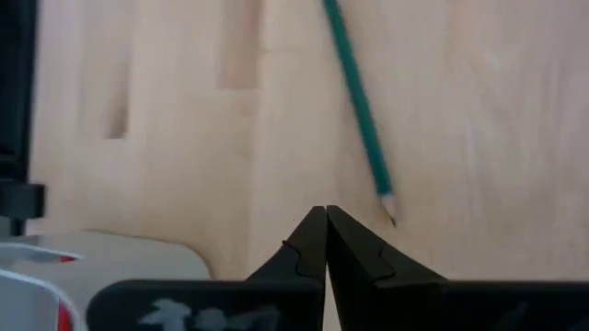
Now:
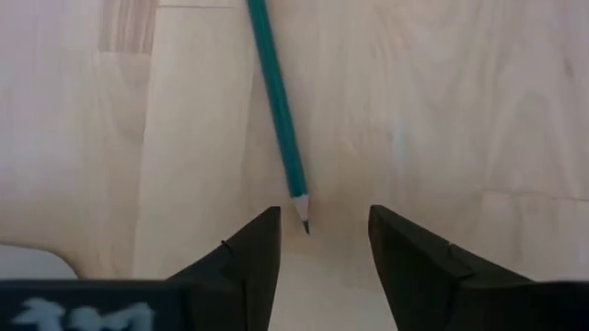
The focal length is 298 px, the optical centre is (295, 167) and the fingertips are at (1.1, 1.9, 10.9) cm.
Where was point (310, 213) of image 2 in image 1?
[397, 210]
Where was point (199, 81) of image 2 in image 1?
[298, 109]
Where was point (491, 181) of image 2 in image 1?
[560, 175]
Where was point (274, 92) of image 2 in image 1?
[360, 110]
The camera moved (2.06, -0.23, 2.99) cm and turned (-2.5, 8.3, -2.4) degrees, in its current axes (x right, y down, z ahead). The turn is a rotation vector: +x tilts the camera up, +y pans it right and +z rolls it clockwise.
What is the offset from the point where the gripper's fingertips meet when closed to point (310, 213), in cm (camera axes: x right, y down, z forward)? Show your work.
Match in image 1: (397, 210)
Lens distortion: small
With the camera's turn undone = (397, 210) rotated by (2.5, -8.3, 2.4) degrees = (349, 199)
Disparity in x = 349 - 310 = 39 px
Pixels from centre = 349 - 295 = 54 px
Depth = (focal length × move right - pixels from centre × move ahead) / disparity = (298 × 2.06 - 54 × 2.99) / 39 = (613.88 - 161.46) / 39 = 452.42 / 39 = 11.6 cm
Right of the camera = (x - centre x) × depth / focal length = (310 - 295) × 11.6 / 298 = 0.6 cm
Down from the camera = (y - centre y) × depth / focal length = (213 - 167) × 11.6 / 298 = 1.8 cm
From the fingertips = (right, down, depth) - fingertips = (0.6, 1.8, 11.6) - (1.1, 1.9, 10.9) = (-0.5, -0.1, 0.7) cm
Is that point where the fingertips would close? maybe
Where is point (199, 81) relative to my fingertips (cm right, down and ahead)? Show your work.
Match in image 1: (298, 109)
Lens distortion: small
With the camera's turn undone = (298, 109) rotated by (2.5, -8.3, 2.4) degrees = (257, 94)
Disparity in x = 257 - 199 = 58 px
Pixels from centre = 257 - 295 = -38 px
Depth = (focal length × move right - pixels from centre × move ahead) / disparity = (298 × 2.06 - (-38) × 2.99) / 58 = (613.88 - (-113.62)) / 58 = 727.5 / 58 = 12.5 cm
Right of the camera = (x - centre x) × depth / focal length = (199 - 295) × 12.5 / 298 = -4.0 cm
Down from the camera = (y - centre y) × depth / focal length = (81 - 167) × 12.5 / 298 = -3.6 cm
From the fingertips = (right, down, depth) - fingertips = (-4.0, -3.6, 12.5) - (1.1, 1.9, 10.9) = (-5.1, -5.5, 1.6) cm
Is that point where the fingertips would close? no
